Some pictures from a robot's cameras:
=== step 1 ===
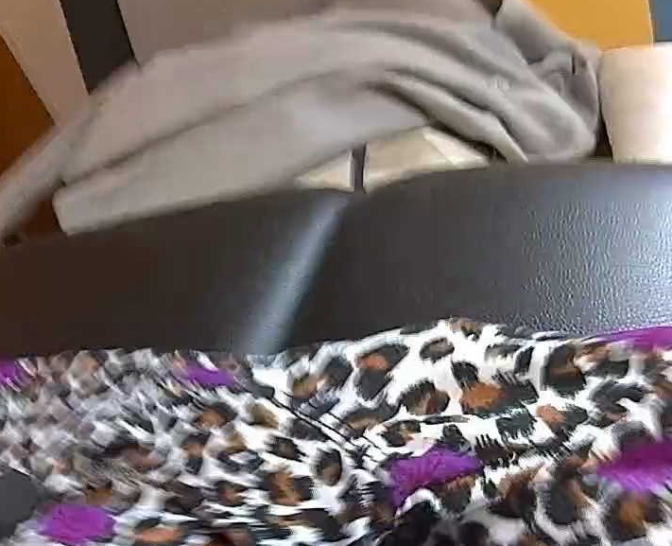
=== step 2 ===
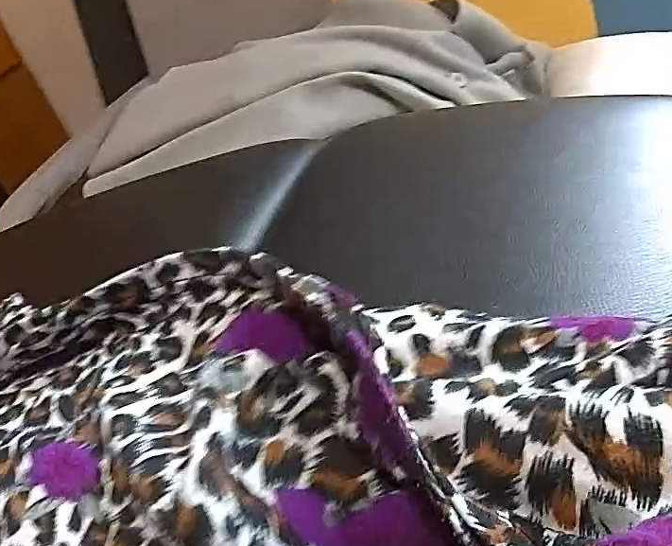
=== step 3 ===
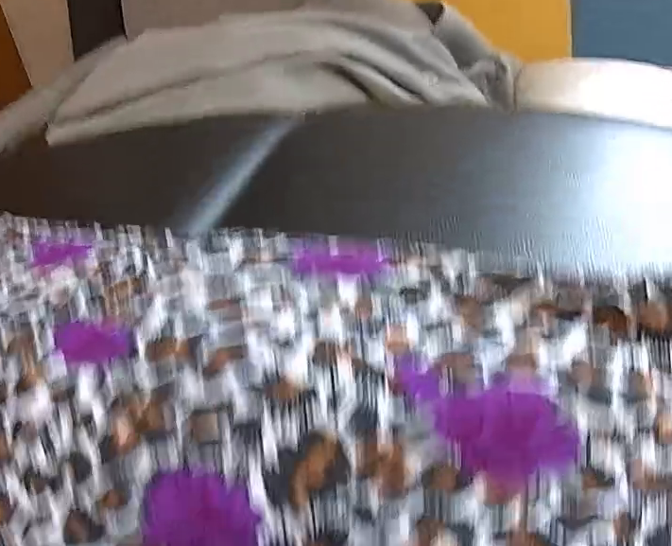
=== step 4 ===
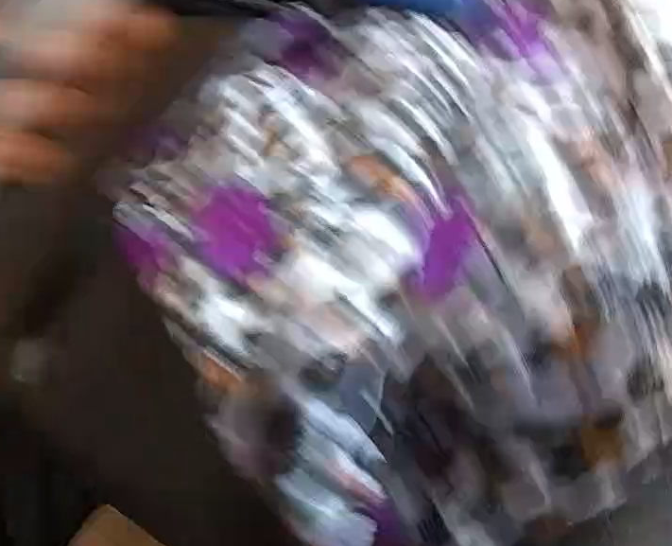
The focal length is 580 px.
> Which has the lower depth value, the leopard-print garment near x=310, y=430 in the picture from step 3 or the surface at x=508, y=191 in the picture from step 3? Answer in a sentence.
The leopard-print garment near x=310, y=430 in the picture from step 3 and the surface at x=508, y=191 in the picture from step 3 differ in depth, and the closer of them is the leopard-print garment near x=310, y=430 in the picture from step 3.
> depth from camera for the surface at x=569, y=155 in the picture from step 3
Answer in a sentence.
From where the picture was taken, the surface at x=569, y=155 in the picture from step 3 is about 32.3 cm away.
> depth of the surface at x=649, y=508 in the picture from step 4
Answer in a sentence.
The distance between the lens and the surface at x=649, y=508 in the picture from step 4 is 12.2 cm.
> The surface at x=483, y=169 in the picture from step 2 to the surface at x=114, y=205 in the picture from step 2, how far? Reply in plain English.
Straight-line distance, the surface at x=483, y=169 in the picture from step 2 to the surface at x=114, y=205 in the picture from step 2: 30.5 cm.
